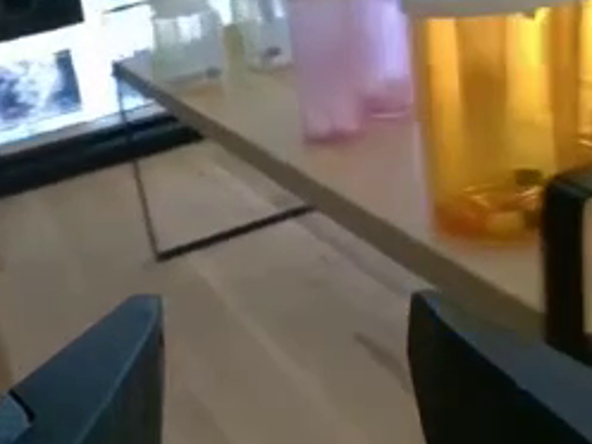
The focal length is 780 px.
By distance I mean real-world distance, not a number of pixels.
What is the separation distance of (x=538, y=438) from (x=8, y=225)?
2.098ft

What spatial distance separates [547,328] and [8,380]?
350 millimetres

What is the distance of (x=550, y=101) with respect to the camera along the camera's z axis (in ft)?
0.644

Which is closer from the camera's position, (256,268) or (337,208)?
(337,208)

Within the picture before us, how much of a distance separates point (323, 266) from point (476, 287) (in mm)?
328

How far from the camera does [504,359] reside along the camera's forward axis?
8.4cm

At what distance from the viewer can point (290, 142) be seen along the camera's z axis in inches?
11.87

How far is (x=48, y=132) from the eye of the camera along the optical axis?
85.8 centimetres

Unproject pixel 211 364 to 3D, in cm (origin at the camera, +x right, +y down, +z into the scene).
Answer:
(-4.8, 7.8, 43.0)

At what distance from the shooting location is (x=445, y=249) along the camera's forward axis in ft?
0.679

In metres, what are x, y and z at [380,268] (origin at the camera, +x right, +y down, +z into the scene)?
(0.053, 0.029, 0.508)

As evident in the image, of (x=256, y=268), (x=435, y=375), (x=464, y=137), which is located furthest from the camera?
(x=256, y=268)

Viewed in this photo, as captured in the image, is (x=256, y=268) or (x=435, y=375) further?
(x=256, y=268)

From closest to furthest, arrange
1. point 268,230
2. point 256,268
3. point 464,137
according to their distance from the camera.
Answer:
point 464,137, point 256,268, point 268,230

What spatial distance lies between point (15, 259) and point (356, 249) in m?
0.266

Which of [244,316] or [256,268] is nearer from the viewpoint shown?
[244,316]

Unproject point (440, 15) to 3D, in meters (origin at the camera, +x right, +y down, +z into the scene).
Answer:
(0.034, -0.049, 0.186)

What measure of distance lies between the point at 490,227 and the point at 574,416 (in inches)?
5.50

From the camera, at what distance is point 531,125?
19.7 cm

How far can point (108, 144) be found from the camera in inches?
30.87

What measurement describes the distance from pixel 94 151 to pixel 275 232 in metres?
0.280

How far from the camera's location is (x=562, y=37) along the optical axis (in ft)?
0.627

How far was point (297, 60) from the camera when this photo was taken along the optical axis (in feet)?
0.928
